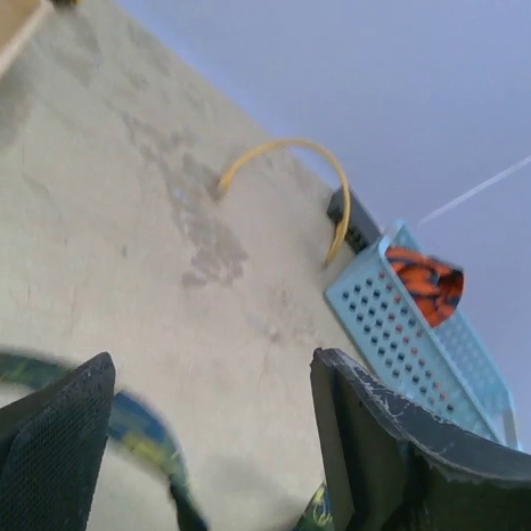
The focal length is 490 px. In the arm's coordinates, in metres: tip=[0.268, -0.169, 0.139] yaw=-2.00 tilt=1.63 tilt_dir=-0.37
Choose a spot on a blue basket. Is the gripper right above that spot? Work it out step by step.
Blue basket: at (429, 361)
Where the gripper would land: (7, 487)
Gap right in the picture ≈ 0.357 m
Gap up in the picture ≈ 0.229 m
Picture right, in the arm's axes = (cos(yaw), sin(yaw)) = (cos(-2.00), sin(-2.00)) = (-0.416, -0.909)
Picture up, in the arm's axes = (-sin(yaw), cos(yaw)) = (0.909, -0.416)
Move = gap right × picture right + gap up × picture up = 0.357 × (-0.416, -0.909) + 0.229 × (0.909, -0.416) = (0.060, -0.420) m
Goal = tip + move = (0.268, -0.169) + (0.060, -0.420) = (0.328, -0.589) m
Length of the move = √(0.060² + (-0.420)²) = 0.424 m
Lined up (within 0.02 m)? 0.424 ≥ 0.02, so no
